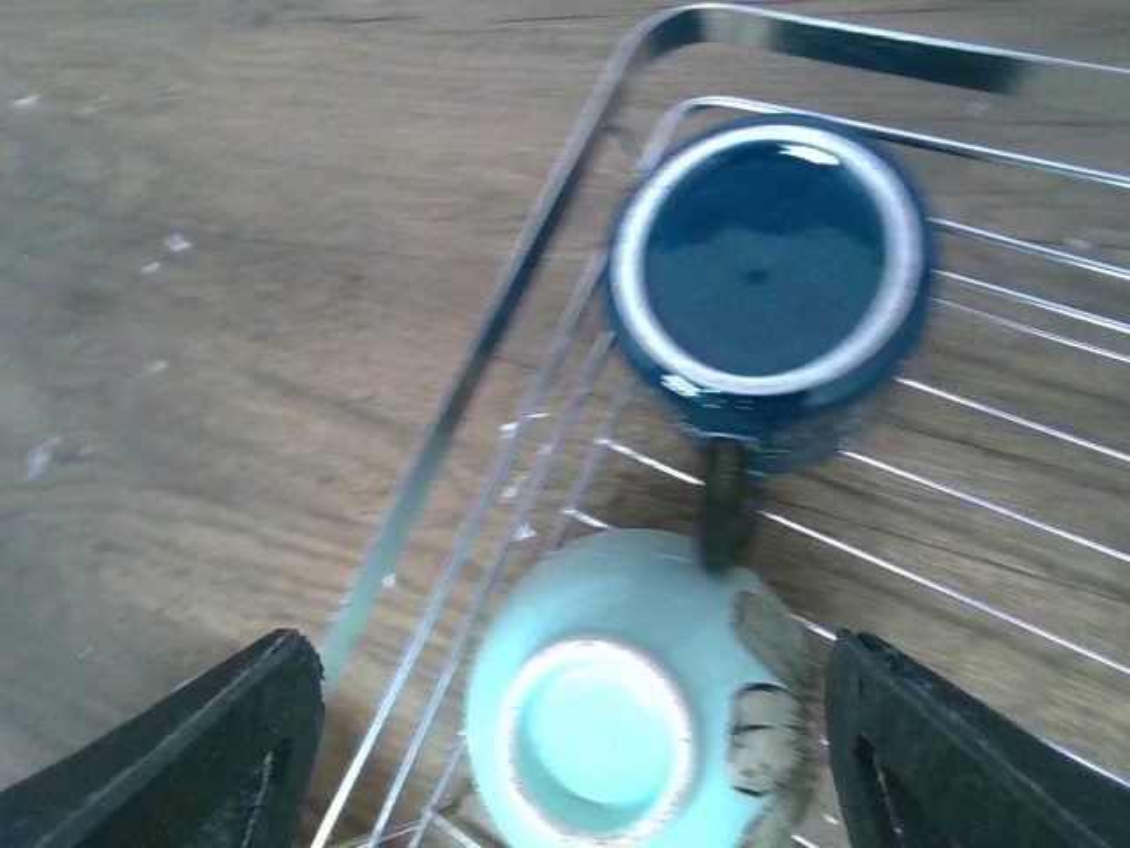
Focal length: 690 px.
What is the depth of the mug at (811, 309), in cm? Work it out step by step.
Actual span ≈ 7.3 cm
Edge pixels: (643, 377), (933, 261)
Span in pixels = √((933 − 643)² + (377 − 261)²) = 312 px
Distance = focal length × actual span ÷ span in pixels = 690 × 7.3 ÷ 312 = 16.1 cm
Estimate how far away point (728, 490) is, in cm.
18.3
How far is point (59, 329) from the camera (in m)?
0.391
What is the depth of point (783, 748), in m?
0.189
